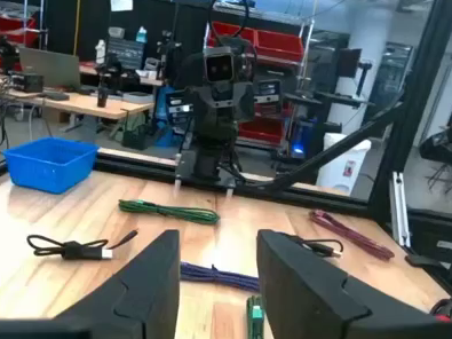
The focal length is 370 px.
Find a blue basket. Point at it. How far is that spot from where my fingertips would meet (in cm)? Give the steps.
Where the fingertips would meet: at (221, 249), depth: about 11.0 cm
Blue basket: at (42, 171), depth: about 60.0 cm
Forward = object depth - fingertip depth = 60.0 - 11.0 = 49.0 cm
Right of the fingertips: about -24.4 cm
Down from the fingertips: about -4.0 cm
Total distance = sqrt(forward^2 + right^2 + down^2) = sqrt(49.0^2 + (-24.4)^2 + (-4.0)^2) = 54.9 cm
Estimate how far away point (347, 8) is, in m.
4.44
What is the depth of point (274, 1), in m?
4.52
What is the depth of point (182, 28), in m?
4.54
